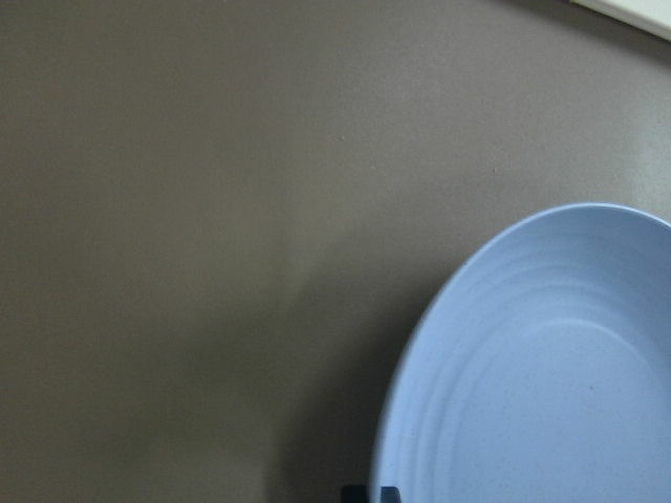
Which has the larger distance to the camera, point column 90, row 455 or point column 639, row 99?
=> Point column 639, row 99.
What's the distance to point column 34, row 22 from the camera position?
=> 175 mm.
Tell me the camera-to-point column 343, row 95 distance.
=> 210 mm.
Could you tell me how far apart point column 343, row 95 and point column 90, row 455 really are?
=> 166 mm.
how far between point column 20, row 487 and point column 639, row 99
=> 330 mm.
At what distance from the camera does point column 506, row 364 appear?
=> 194 mm.
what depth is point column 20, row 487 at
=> 154 mm.
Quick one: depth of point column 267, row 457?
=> 178 mm.
